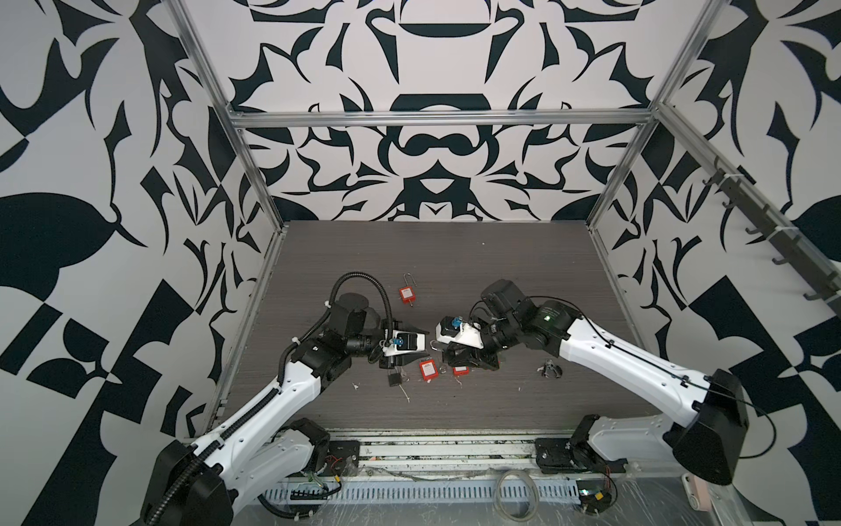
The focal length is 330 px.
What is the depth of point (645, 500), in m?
0.70
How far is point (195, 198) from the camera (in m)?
0.84
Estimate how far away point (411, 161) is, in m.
1.10
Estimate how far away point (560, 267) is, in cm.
114.1
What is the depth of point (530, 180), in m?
1.16
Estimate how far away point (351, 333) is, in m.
0.62
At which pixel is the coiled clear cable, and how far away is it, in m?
(496, 491), 0.706 m
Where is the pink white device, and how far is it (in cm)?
(697, 489), 68.8 cm
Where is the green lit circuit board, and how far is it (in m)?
(594, 495), 0.717 m
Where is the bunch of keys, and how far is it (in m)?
(549, 366), 0.885 m
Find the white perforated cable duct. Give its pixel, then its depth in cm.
(520, 490), 72.0 cm
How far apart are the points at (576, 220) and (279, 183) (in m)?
1.11
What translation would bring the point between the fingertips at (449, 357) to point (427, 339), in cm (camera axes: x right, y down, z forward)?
-5.0, -6.4, -10.3
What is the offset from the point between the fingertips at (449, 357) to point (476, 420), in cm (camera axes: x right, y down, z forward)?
7.3, 18.0, 8.4
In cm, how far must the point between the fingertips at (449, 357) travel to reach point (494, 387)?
22.0
